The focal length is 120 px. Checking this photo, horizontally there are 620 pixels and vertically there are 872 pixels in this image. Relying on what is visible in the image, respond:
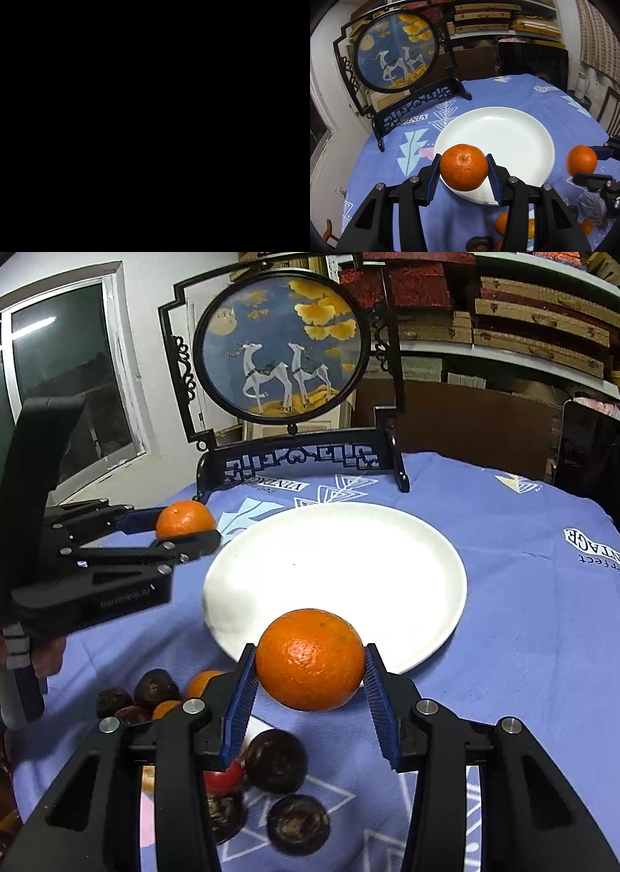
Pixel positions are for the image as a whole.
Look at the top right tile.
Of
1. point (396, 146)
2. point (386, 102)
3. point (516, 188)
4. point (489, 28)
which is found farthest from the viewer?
point (386, 102)

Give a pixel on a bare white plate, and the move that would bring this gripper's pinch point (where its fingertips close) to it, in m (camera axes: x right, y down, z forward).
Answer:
(507, 139), offset (0.105, -0.005, 0.137)

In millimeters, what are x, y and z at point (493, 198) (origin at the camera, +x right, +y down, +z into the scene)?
(47, 114, 161)

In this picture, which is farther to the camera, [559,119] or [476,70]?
[476,70]

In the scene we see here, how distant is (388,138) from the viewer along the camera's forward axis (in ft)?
1.198

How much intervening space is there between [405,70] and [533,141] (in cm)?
43.0

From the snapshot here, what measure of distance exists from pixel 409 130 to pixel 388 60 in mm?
247

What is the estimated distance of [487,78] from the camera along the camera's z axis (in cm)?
58.9

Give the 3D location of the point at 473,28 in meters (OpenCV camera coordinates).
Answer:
(0.096, -0.913, 0.812)

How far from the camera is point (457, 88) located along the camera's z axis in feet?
1.553

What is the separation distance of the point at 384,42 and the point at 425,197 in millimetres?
420

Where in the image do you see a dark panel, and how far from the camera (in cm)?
[533,62], 91.5 cm

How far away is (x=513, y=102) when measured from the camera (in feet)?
1.271

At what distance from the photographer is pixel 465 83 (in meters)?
0.591

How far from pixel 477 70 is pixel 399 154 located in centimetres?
103.5

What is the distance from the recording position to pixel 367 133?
3.515 ft

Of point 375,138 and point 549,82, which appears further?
point 549,82

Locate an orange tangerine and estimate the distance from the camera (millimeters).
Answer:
(464, 167), 91 millimeters

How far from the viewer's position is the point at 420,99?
41.4 cm

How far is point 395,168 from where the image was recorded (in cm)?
26.2
